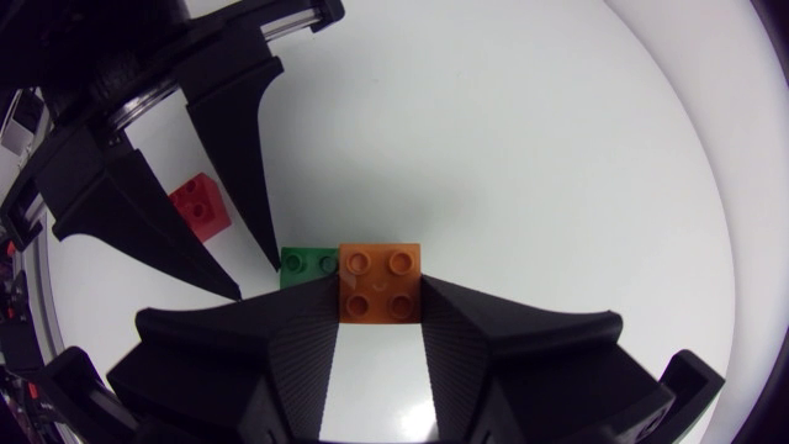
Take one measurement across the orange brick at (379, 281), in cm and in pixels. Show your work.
Physical size ≈ 3.1 cm
Edge pixels: (379, 244), (379, 323)
Size in the image = 323 - 244 = 79 px
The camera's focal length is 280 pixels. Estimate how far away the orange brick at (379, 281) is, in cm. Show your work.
Distance from the camera = focal length * physical size / size in the image = 280 * 3.1 / 79 = 11.0 cm
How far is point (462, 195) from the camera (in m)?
0.161
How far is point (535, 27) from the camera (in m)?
0.211
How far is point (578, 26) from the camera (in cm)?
22.5
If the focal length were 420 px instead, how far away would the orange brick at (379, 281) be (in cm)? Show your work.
Distance from the camera = focal length * physical size / size in the image = 420 * 3.1 / 79 = 16.5 cm
